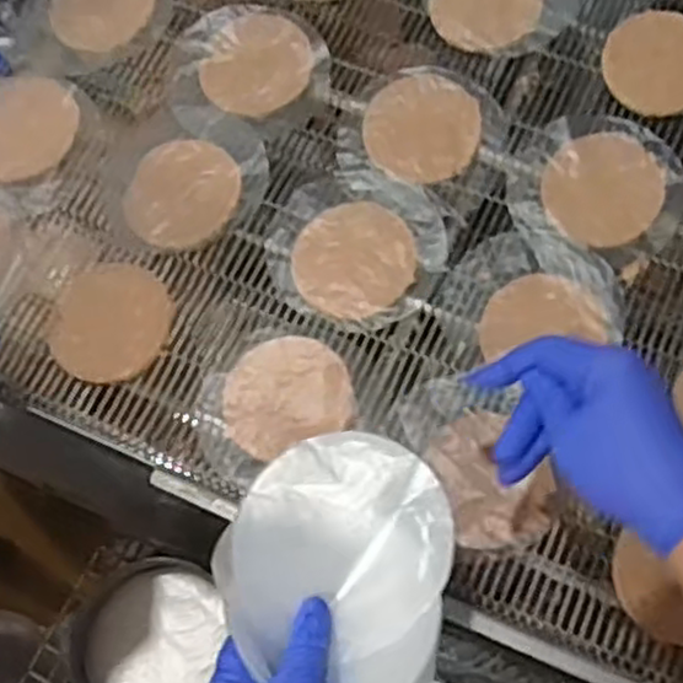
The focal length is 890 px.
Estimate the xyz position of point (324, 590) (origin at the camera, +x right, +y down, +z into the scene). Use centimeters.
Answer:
(-0.9, 13.6, 47.9)

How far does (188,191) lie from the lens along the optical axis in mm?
661

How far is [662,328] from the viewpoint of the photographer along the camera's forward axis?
0.586 meters

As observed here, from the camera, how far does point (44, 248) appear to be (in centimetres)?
65.5

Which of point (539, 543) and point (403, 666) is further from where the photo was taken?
point (539, 543)

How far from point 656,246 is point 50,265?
0.424 m

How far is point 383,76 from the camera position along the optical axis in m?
0.681

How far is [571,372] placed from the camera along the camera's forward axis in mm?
446

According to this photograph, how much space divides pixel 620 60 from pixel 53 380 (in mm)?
468

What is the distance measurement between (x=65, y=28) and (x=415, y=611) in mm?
536

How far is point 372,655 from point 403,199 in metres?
0.322

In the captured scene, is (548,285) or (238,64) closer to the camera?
(548,285)

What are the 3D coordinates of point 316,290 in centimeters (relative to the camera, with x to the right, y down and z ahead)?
(-1.7, -3.4, 61.4)

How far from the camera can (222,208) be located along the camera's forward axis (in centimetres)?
65.0

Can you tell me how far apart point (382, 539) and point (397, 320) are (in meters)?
0.176

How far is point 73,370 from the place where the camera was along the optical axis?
0.617 metres

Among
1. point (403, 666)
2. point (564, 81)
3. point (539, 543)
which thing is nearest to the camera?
point (403, 666)

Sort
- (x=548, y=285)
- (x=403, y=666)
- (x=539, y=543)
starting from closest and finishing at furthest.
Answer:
1. (x=403, y=666)
2. (x=539, y=543)
3. (x=548, y=285)

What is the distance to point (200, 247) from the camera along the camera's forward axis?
2.109 ft

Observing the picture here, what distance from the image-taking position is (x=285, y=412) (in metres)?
0.588

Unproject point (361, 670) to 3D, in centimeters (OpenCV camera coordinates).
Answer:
(1.0, 17.2, 45.5)

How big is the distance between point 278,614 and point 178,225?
0.303 m

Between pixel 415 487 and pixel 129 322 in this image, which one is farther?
pixel 129 322
